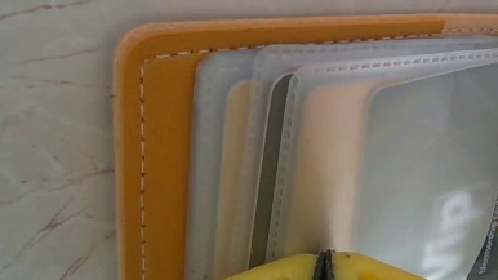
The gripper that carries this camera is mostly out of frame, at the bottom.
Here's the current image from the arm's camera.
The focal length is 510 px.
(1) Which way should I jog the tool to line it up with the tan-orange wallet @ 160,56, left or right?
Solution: left
